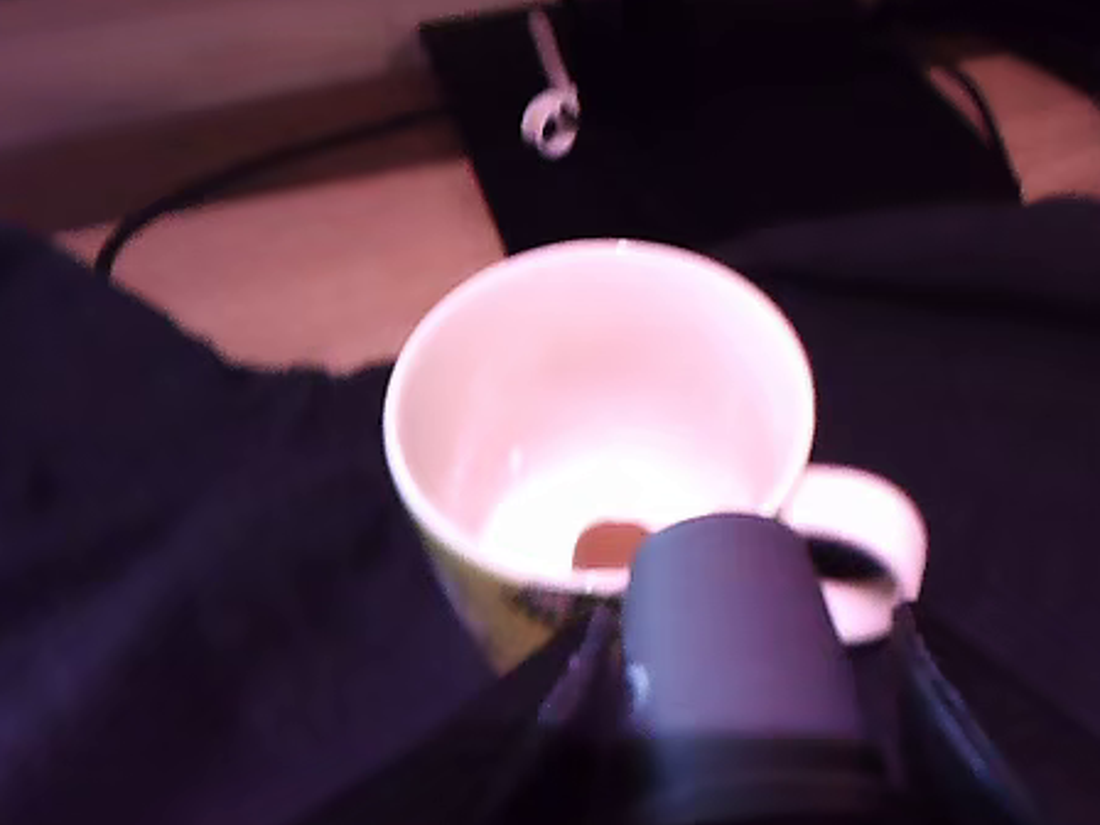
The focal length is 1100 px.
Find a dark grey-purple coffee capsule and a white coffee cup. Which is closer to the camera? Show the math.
Dark grey-purple coffee capsule: pixel (737, 619), depth ≈ 10.7 cm
White coffee cup: pixel (575, 374), depth ≈ 25.4 cm
Comparison: 10.7 < 25.4
Closer to the camera: dark grey-purple coffee capsule
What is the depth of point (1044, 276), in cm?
31.3
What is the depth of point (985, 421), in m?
0.300
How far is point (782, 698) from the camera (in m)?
0.099
